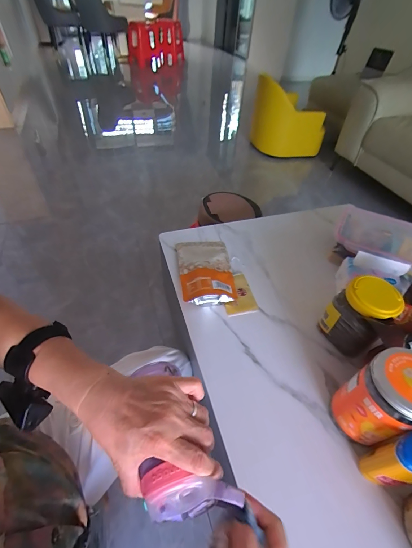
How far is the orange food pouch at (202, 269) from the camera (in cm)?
69.9
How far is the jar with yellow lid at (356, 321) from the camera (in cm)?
55.3
